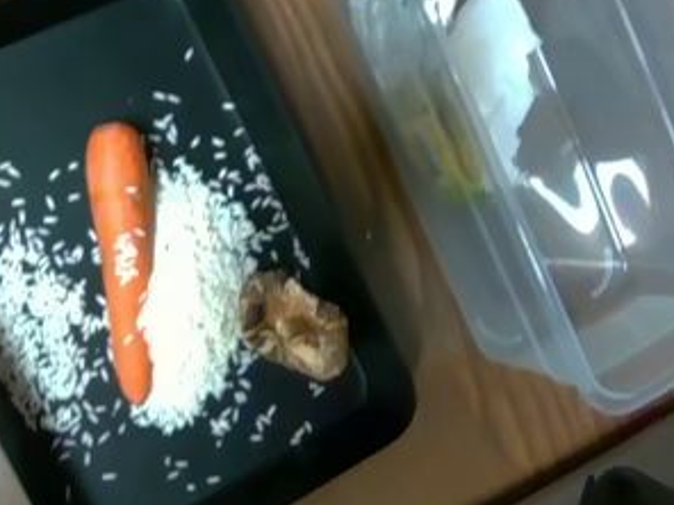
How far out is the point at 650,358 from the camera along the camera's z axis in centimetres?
38.1

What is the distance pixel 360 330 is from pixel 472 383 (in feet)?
0.275

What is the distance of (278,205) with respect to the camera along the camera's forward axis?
395 mm

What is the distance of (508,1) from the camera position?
432 mm

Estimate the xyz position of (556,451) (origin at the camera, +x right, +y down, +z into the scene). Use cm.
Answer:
(12.7, 11.7, 45.7)

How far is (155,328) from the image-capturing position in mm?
355

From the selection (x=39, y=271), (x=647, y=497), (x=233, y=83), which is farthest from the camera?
(x=233, y=83)

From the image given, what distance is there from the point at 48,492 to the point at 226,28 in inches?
9.72

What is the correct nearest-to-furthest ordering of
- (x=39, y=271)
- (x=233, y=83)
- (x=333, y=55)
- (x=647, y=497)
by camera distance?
(x=647, y=497)
(x=39, y=271)
(x=233, y=83)
(x=333, y=55)

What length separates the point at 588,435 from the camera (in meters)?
0.466

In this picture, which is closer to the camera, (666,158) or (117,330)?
(117,330)

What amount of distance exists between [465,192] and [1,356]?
238 mm

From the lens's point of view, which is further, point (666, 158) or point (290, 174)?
point (666, 158)

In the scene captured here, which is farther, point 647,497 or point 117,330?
point 117,330

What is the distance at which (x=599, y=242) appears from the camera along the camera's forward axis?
0.471 m

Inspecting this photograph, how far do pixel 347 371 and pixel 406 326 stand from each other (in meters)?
0.044

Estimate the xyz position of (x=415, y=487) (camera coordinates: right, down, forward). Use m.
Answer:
(0.042, 0.132, 0.423)

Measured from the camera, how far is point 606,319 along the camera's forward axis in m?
0.454

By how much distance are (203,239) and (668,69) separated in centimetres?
25.0

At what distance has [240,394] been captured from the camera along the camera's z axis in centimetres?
38.4

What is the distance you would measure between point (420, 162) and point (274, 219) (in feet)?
0.269

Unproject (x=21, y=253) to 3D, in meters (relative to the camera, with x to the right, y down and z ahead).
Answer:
(-0.155, 0.001, 0.346)

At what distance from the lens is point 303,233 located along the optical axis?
396 millimetres
